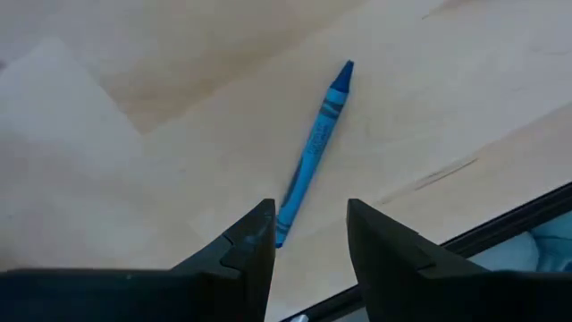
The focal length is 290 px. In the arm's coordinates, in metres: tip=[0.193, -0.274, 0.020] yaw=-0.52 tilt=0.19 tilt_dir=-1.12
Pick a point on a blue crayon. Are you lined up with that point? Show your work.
Blue crayon: pixel (315, 148)
Where the gripper would land: (300, 177)
Gap right in the picture ≈ 0.006 m
Gap up in the picture ≈ 0.015 m
Picture right, in the arm's axes = (cos(yaw), sin(yaw)) = (cos(-0.52), sin(-0.52)) = (0.868, -0.497)
Picture up, in the arm's axes = (-sin(yaw), cos(yaw)) = (0.497, 0.868)
Move = gap right * picture right + gap up * picture up = 0.006 * (0.868, -0.497) + 0.015 * (0.497, 0.868) = (0.013, 0.010) m
Goal = tip + move = (0.193, -0.274) + (0.013, 0.010) = (0.206, -0.264) m
Length of the move = sqrt(0.013^2 + 0.010^2) = 0.016 m
Lined up (within 0.02 m)? 0.016 < 0.02, so yes
